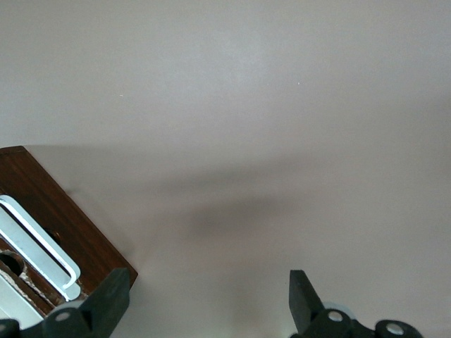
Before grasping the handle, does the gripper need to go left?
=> yes
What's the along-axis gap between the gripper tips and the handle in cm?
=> 22.8
